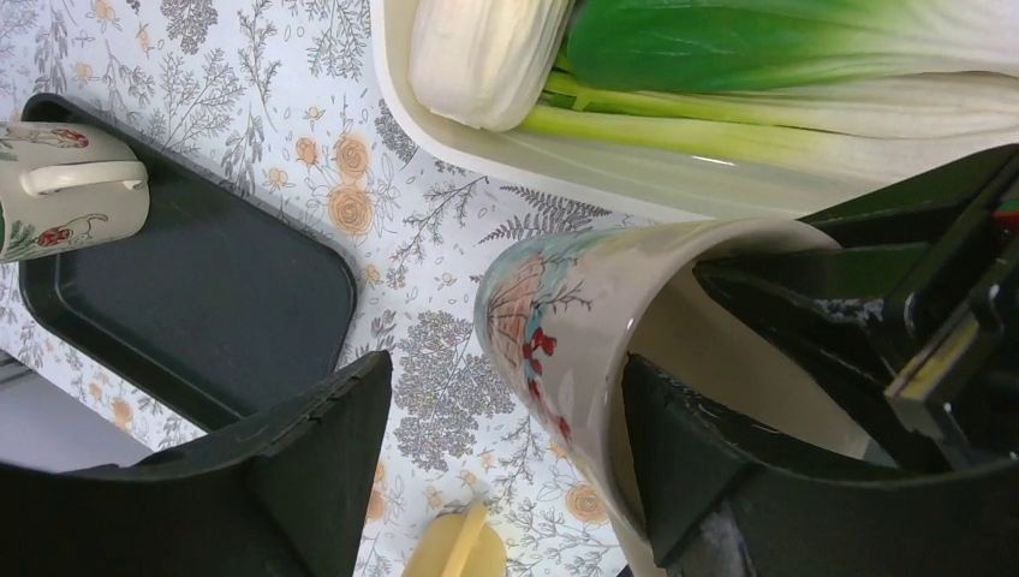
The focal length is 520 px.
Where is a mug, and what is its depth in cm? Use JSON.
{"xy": [72, 171], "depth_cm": 36.3}
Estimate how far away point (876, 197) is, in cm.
13.2
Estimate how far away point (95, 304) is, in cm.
52.0
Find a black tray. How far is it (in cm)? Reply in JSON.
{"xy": [207, 303], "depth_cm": 47.5}
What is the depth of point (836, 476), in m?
0.061
